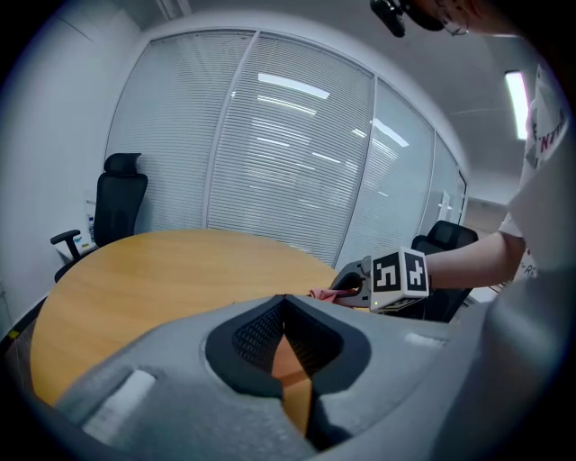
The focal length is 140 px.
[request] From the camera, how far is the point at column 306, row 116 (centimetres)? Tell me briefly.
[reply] The range from the camera to the point at column 306, row 116 is 80.2 centimetres.
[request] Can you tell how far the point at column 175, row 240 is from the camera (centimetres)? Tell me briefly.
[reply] The point at column 175, row 240 is at a depth of 52.2 centimetres.
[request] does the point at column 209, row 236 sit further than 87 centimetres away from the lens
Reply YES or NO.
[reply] NO.
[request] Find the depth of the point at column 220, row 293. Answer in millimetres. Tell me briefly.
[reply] The point at column 220, row 293 has a depth from the camera of 326 millimetres.
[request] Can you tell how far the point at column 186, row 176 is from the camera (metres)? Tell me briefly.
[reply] The point at column 186, row 176 lies at roughly 0.790 metres from the camera.
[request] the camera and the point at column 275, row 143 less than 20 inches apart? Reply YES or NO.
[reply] NO.
